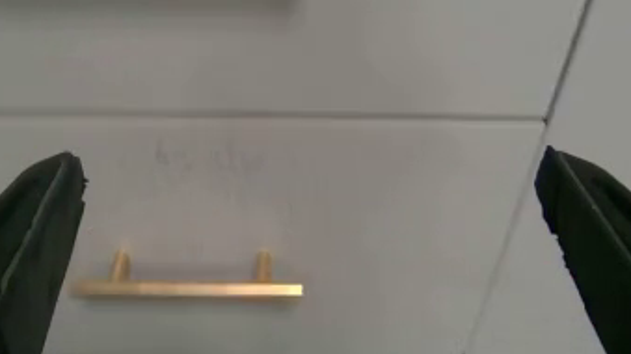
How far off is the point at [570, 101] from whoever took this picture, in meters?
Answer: 0.340
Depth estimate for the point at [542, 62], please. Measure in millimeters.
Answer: 322
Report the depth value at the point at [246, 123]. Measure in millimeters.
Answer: 335
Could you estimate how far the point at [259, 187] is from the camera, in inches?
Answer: 14.5
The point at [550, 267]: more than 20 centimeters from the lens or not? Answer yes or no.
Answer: Yes
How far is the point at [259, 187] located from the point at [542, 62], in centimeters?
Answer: 17.0
